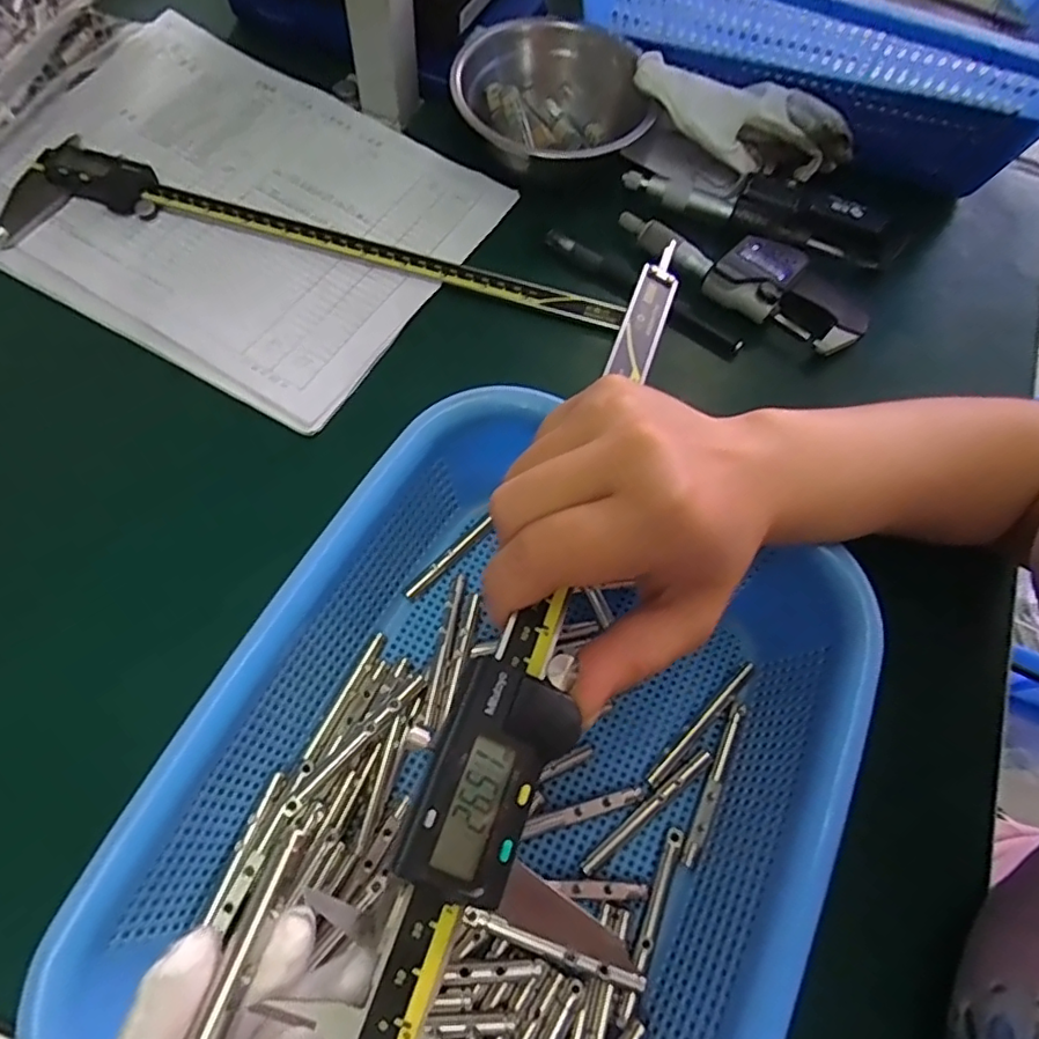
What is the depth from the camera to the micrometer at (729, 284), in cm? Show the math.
Edges: (621, 213), (867, 329)
Physical size across the line of sight ≈ 16.9 cm
Size in the image = √((867 − 621)² + (329 − 213)²) = 272 px
Focal length ≈ 660 px
Distance from the camera = focal length × physical size ÷ size in the image = 660 × 16.9 ÷ 272 = 41.0 cm
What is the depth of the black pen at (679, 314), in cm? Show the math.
Edges: (547, 234), (740, 350)
Physical size across the line of sight ≈ 14.1 cm
Size in the image = √((740 − 547)² + (350 − 234)²) = 225 px
Distance from the camera = focal length × physical size ÷ size in the image = 660 × 14.1 ÷ 225 = 41.4 cm
